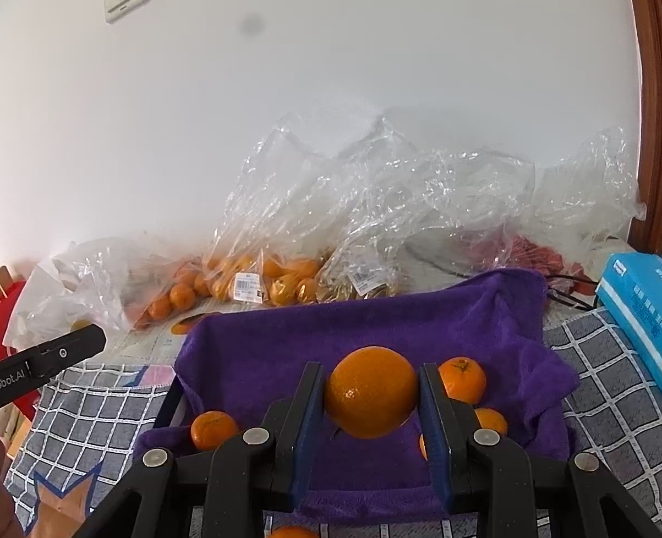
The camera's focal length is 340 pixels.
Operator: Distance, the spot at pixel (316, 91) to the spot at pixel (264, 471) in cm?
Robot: About 43.5cm.
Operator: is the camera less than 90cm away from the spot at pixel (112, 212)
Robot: Yes.
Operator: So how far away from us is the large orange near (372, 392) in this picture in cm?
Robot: About 10.2cm.
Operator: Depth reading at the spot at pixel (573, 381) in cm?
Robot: About 18.5cm.
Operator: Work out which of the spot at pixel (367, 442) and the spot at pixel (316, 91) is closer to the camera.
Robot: The spot at pixel (367, 442).
